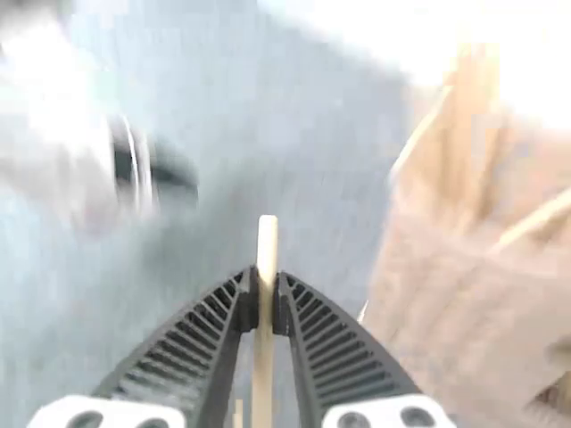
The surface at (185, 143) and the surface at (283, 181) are 0.122 metres apart.
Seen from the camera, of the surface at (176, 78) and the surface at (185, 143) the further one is the surface at (176, 78).
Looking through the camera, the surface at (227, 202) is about 0.379 metres away.
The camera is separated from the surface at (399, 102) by 0.482 metres.
